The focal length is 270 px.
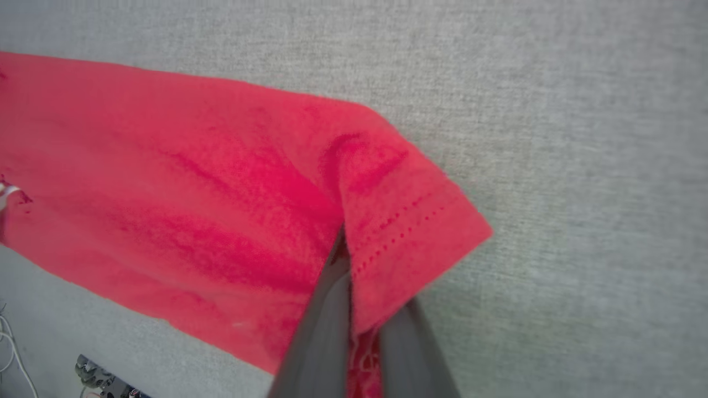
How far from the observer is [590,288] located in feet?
0.302

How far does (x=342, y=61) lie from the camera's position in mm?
113

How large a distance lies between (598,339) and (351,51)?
0.143 metres

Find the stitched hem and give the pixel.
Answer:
(410, 237)

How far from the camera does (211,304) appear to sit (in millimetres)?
144

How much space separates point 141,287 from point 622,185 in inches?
9.13

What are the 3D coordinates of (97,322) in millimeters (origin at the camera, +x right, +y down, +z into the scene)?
(-183, 90, 187)

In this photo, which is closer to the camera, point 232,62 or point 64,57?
point 232,62

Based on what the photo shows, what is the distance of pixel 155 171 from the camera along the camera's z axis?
0.145 meters

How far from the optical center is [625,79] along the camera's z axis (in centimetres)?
8.6

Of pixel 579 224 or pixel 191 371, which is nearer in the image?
pixel 579 224

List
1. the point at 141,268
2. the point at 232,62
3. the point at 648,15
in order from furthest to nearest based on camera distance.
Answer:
the point at 141,268 > the point at 232,62 > the point at 648,15

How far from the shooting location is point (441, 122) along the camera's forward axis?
103mm

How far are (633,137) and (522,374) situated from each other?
0.093 metres

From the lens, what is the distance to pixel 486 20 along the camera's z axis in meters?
0.098

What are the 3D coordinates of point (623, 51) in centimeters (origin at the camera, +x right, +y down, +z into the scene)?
(9.1, -4.9, 8.6)

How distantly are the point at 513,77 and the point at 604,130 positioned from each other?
3.5 centimetres

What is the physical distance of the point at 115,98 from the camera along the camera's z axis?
14.7 cm
